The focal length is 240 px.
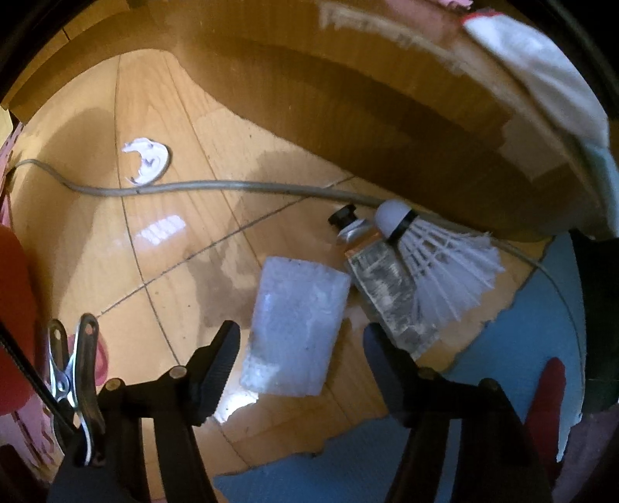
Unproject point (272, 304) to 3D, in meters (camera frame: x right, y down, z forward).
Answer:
(-0.015, 0.022, 0.127)

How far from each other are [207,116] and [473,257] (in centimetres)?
22.3

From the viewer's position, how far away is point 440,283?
4.54 inches

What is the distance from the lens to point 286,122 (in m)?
0.134

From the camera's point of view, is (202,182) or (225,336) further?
(202,182)

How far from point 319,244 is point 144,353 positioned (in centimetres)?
14.2

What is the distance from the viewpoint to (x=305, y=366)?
123mm

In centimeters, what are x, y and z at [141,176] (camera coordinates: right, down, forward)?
(-13.1, -7.2, 15.4)

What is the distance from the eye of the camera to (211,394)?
0.074 meters

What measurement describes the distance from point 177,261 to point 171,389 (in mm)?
100

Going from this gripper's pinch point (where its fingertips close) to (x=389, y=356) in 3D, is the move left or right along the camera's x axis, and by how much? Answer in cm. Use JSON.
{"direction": "right", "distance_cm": 3.5}

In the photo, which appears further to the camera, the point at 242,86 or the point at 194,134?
the point at 194,134

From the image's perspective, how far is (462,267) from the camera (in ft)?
0.348

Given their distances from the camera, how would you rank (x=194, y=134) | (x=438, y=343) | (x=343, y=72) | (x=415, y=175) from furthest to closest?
1. (x=194, y=134)
2. (x=438, y=343)
3. (x=415, y=175)
4. (x=343, y=72)

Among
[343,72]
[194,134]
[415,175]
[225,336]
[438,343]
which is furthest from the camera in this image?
[194,134]

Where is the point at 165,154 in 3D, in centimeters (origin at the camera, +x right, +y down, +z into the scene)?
(-11.0, -9.0, 15.7)

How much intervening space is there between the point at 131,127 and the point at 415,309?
0.974ft

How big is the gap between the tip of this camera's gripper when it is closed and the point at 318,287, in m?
0.024

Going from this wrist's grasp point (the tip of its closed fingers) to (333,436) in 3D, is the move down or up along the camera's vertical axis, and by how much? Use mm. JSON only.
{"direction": "down", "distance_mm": 80}

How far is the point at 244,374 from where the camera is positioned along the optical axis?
0.403 ft

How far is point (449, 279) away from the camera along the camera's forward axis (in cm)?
11.1

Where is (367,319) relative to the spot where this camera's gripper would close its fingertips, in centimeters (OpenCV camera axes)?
(4.3, 0.0, 1.1)

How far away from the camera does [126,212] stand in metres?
0.149

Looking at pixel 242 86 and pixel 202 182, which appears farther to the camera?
pixel 202 182

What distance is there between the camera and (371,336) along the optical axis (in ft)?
0.324

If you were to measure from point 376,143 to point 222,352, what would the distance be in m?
0.124
